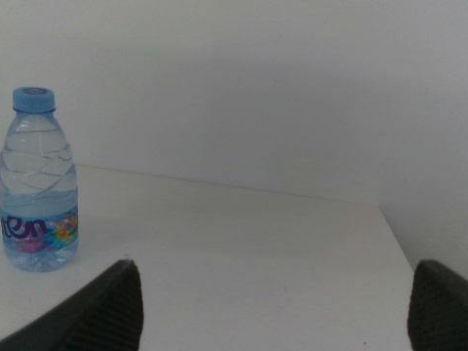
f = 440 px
Input: In which direction and by how much should the end effector translate sideways to align with the blue cap at (33,98)?
[a] 7.4 inches right
[b] 7.4 inches left
Output: [b] 7.4 inches left
Input: In which direction and by how much should the end effector translate sideways to align with the bottle at (37,189)?
[a] 7.6 inches right
[b] 7.6 inches left
Output: [b] 7.6 inches left
Input: In the direction the gripper is pointing, how far off is the bottle at (37,189)?
[a] 9.9 inches
[b] 16.7 inches
Output: [a] 9.9 inches
Input: The blue cap at (33,98): how far in front of the fingers, along the direction the hand points?
[a] 10.3 inches
[b] 6.9 inches
[c] 3.0 inches
[d] 4.6 inches
Output: [a] 10.3 inches
